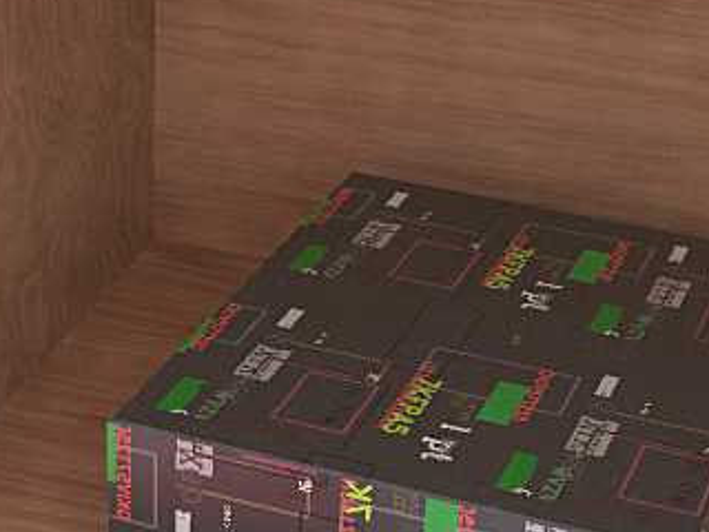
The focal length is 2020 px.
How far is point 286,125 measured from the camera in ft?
1.956

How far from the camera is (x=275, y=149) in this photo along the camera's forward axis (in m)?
0.601

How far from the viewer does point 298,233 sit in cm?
53.9

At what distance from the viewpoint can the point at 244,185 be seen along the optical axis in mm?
608

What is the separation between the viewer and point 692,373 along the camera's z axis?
479mm

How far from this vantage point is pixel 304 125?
23.42 inches

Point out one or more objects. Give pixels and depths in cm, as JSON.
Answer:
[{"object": "box", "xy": [468, 433], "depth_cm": 44.9}]
